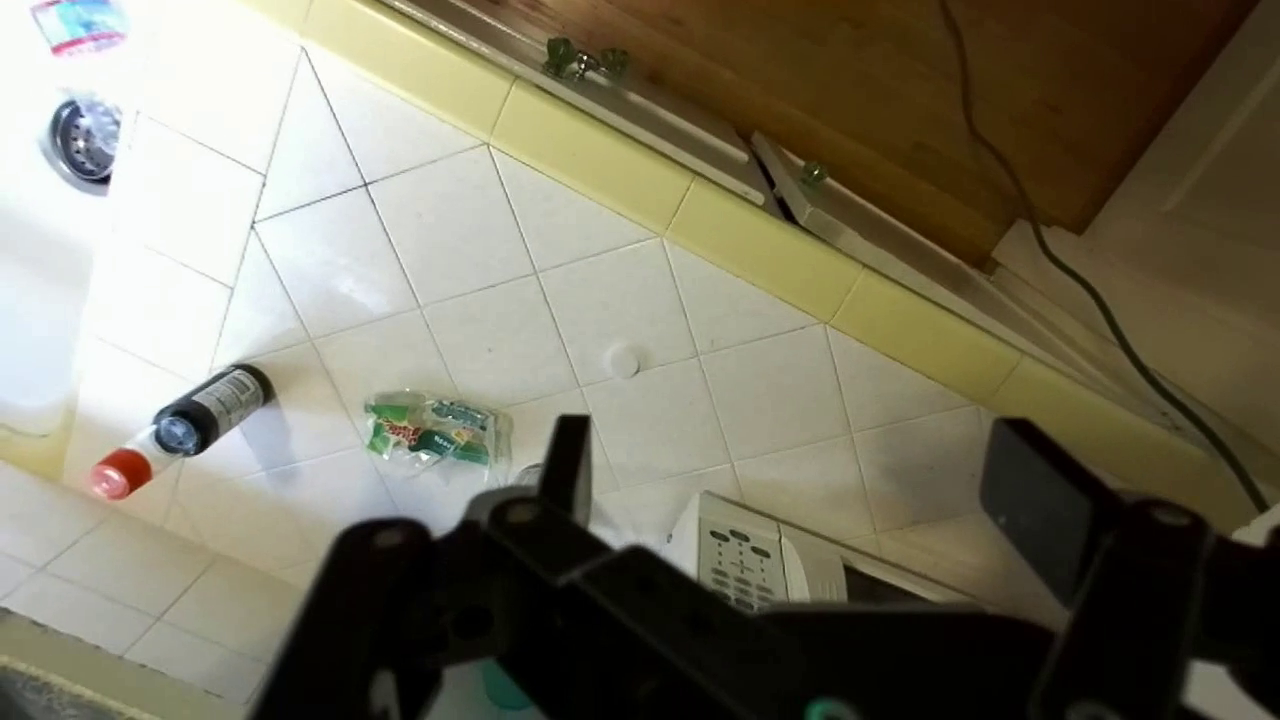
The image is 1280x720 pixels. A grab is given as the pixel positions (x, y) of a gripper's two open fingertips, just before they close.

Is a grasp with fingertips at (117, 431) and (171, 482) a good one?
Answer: Yes

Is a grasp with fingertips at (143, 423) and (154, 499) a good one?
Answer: Yes

